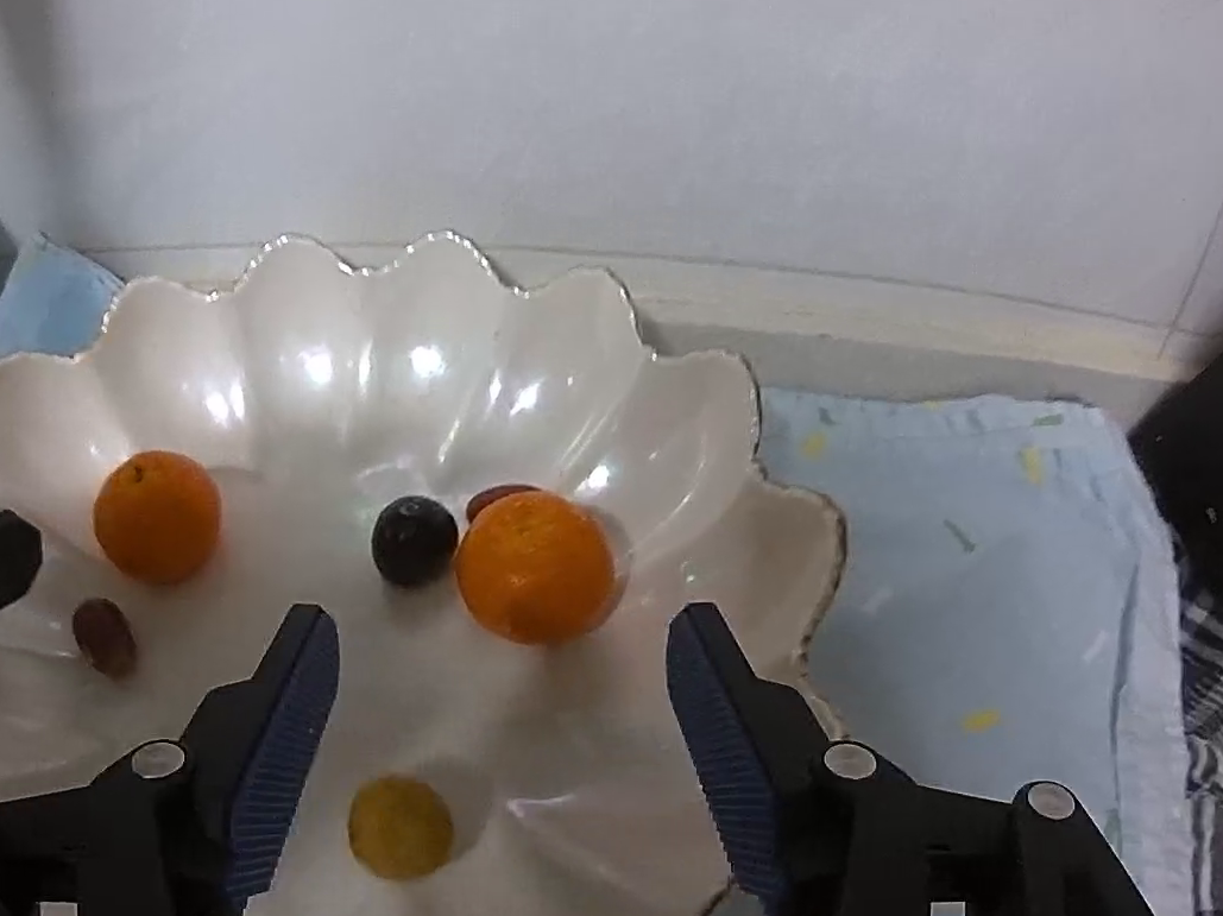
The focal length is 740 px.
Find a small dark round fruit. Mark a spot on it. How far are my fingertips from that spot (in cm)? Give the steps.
Where the fingertips would meet: at (509, 622), depth ~ 12.9 cm
Small dark round fruit: at (416, 532), depth ~ 22.1 cm
Forward = object depth - fingertip depth = 22.1 - 12.9 = 9.2 cm
Right of the fingertips ~ -2.8 cm
Down from the fingertips ~ -0.2 cm
Distance = sqrt(forward**2 + right**2 + down**2) = sqrt(9.2**2 + (-2.8)**2 + (-0.2)**2) = 9.6 cm
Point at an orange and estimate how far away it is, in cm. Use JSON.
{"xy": [158, 505], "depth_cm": 21.8}
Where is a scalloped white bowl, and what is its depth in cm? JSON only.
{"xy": [323, 387], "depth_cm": 27.7}
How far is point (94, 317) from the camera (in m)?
0.303
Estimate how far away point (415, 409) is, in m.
0.271
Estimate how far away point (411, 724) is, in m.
0.196
